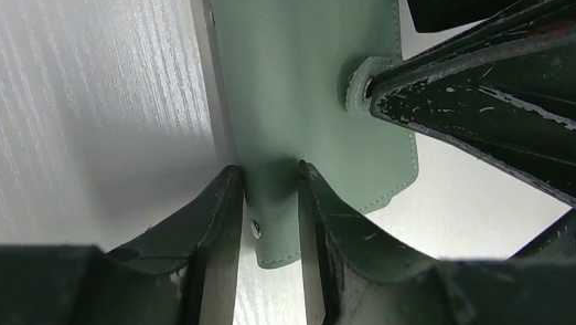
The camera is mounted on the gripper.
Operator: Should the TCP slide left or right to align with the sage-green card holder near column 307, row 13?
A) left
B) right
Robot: B
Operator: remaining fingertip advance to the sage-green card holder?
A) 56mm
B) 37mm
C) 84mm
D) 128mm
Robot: B
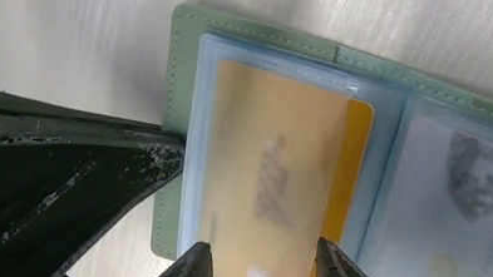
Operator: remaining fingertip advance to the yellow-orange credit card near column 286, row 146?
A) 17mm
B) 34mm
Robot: B
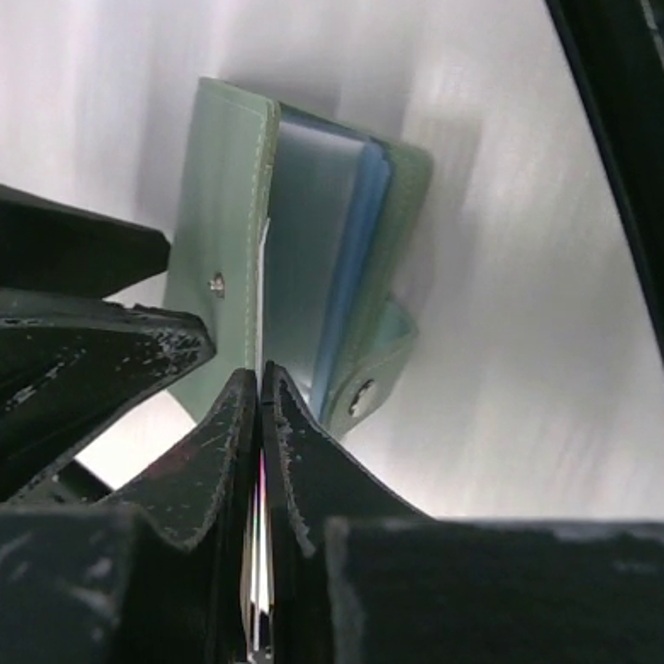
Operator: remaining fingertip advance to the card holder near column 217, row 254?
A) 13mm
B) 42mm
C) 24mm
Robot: B
